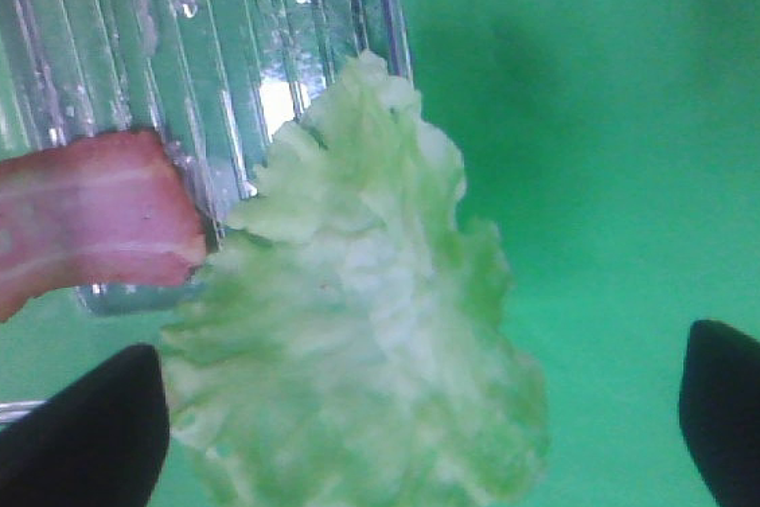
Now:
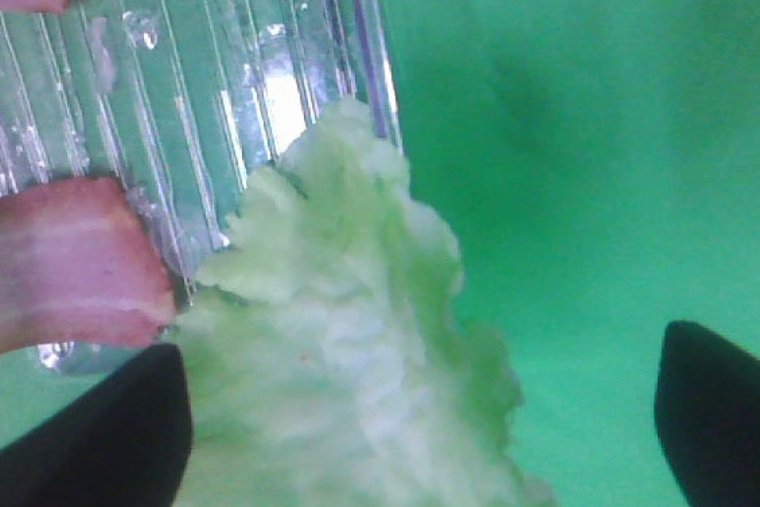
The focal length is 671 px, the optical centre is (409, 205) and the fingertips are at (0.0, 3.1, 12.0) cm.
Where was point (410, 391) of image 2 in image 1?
[418, 301]
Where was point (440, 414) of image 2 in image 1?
[444, 315]
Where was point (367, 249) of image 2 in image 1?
[382, 184]
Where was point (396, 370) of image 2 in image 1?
[406, 287]
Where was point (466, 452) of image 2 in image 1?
[465, 343]
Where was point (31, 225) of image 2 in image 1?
[78, 174]
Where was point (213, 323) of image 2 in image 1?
[241, 260]
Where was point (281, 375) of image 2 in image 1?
[303, 301]
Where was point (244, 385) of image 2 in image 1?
[269, 310]
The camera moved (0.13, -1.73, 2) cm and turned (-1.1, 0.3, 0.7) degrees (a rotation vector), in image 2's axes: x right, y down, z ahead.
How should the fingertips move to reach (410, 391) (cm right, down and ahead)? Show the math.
In image 1: (418, 301)
Lens distortion: small
Without the rotation = (418, 301) rotated by (1.1, -0.3, -0.7) degrees = (416, 288)
Disparity in y = 288 - 391 = -103 px
Pixels from centre = 288 - 205 = 83 px
Depth = (focal length * move down - pixels from centre * move ahead) / disparity = (671 * (-1.73) - 83 * 2) / (-103) = (-1160.83 - 166) / (-103) = -1326.83 / (-103) = 12.9 cm
Right of the camera = (x - centre x) * depth / focal length = (410 - 409) * 12.9 / 671 = 0.0 cm
Down from the camera = (y - centre y) * depth / focal length = (391 - 205) * 12.9 / 671 = 3.6 cm
From the fingertips = (right, down, depth) - fingertips = (0.0, 3.6, 12.9) - (0.0, 3.1, 12.0) = (0.0, 0.5, 0.9) cm
Between the fingers? maybe
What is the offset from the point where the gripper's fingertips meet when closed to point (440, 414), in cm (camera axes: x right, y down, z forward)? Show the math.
In image 1: (444, 315)
Lens distortion: small
Without the rotation = (444, 315) rotated by (1.1, -0.3, -0.7) degrees = (442, 301)
Disparity in y = 301 - 414 = -113 px
Pixels from centre = 301 - 205 = 96 px
Depth = (focal length * move down - pixels from centre * move ahead) / disparity = (671 * (-1.73) - 96 * 2) / (-113) = (-1160.83 - 192) / (-113) = -1352.83 / (-113) = 12.0 cm
Right of the camera = (x - centre x) * depth / focal length = (440 - 409) * 12.0 / 671 = 0.6 cm
Down from the camera = (y - centre y) * depth / focal length = (414 - 205) * 12.0 / 671 = 3.7 cm
From the fingertips = (right, down, depth) - fingertips = (0.6, 3.7, 12.0) - (0.0, 3.1, 12.0) = (0.6, 0.6, 0.0) cm
Between the fingers? yes
